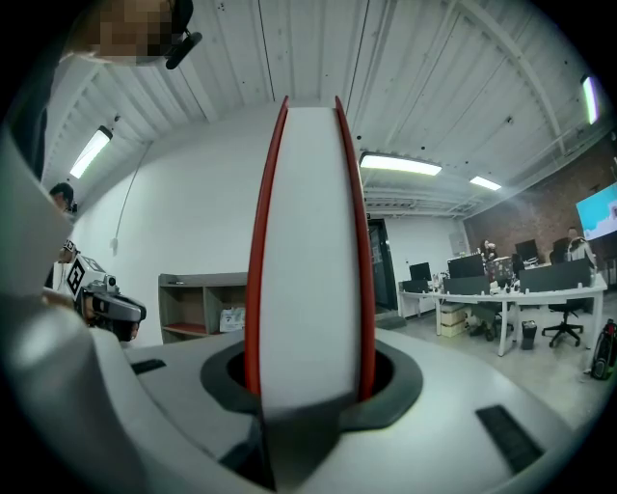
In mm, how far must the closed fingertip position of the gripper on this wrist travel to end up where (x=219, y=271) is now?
710

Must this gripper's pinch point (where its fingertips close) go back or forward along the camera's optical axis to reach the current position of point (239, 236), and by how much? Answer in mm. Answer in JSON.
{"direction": "forward", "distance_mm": 594}

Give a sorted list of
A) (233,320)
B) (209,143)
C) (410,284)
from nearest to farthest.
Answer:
1. (233,320)
2. (209,143)
3. (410,284)

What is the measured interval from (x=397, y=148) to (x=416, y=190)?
1.308 m

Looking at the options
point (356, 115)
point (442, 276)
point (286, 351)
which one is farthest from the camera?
point (442, 276)

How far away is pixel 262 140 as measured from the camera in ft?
2.860

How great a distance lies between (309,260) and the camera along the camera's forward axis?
0.199ft

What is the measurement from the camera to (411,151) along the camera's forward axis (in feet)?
5.382

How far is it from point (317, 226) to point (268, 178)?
3.6 centimetres

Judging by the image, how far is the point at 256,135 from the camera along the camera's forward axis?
2.910 feet

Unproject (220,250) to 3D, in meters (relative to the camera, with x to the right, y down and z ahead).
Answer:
(-0.460, 0.019, 0.683)

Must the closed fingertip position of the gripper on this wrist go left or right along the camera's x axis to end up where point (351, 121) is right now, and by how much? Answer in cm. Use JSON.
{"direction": "right", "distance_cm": 46.7}

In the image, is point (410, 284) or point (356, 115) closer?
point (356, 115)

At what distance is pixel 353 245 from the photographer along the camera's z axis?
0.063 metres

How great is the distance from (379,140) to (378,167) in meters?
0.465

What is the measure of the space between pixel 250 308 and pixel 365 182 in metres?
2.628

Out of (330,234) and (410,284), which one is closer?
(330,234)

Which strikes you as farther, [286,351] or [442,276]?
[442,276]

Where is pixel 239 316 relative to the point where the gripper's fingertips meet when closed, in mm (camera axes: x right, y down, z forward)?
(-286, 241, 435)

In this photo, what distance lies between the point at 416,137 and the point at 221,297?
102.66 inches

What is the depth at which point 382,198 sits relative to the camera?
289.1cm

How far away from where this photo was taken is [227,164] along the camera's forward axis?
2.684 ft

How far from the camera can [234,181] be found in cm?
78.3

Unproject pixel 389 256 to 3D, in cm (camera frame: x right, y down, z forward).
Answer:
(195.4, 22.9, 327.8)

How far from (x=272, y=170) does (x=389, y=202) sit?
3.685m

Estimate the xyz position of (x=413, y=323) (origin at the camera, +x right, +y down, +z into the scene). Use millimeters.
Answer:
(2372, 1765, 2701)

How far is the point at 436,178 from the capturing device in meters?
2.126
